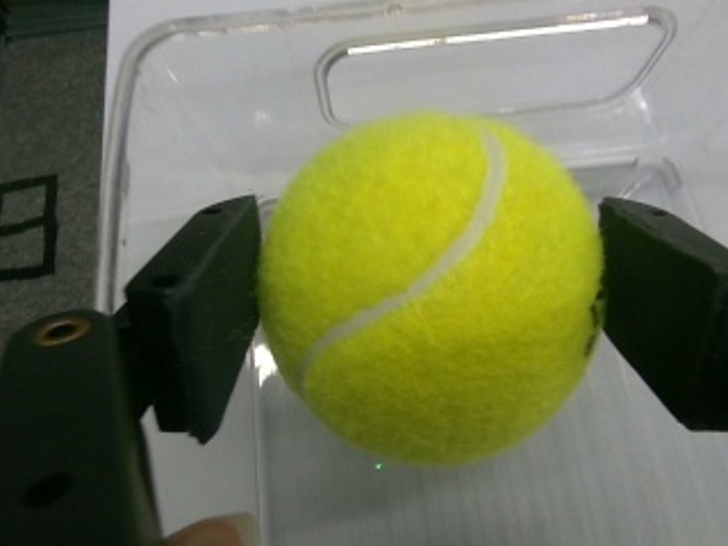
<question>Compute the depth of the spot at pixel [187, 460] in camera coordinates.
(A) 15 centimetres (B) 9 centimetres</question>
<answer>(A)</answer>
<question>From this vantage point, how far off is the yellow tennis ball at [431, 283]?
(A) 5 centimetres (B) 8 centimetres</question>
<answer>(B)</answer>
<question>I'm checking: the spot at pixel [317, 399] further than 20 centimetres from the camera?
(A) No (B) Yes</question>
<answer>(A)</answer>
<question>I need to know which of the spot at pixel [403, 71] and the spot at pixel [672, 194] is farther from the camera.
(A) the spot at pixel [672, 194] (B) the spot at pixel [403, 71]</question>
<answer>(B)</answer>
<question>how far the yellow tennis ball at [431, 283] from the spot at pixel [403, 71]
(A) 28 centimetres (B) 14 centimetres</question>
<answer>(B)</answer>
<question>Give me the direct distance from the spot at pixel [672, 194] to the spot at pixel [353, 69].
(A) 13 centimetres (B) 25 centimetres (C) 6 centimetres (D) 3 centimetres</question>
<answer>(A)</answer>
<question>the depth at the spot at pixel [353, 69]?
(A) 67 centimetres (B) 36 centimetres (C) 10 centimetres (D) 19 centimetres</question>
<answer>(D)</answer>
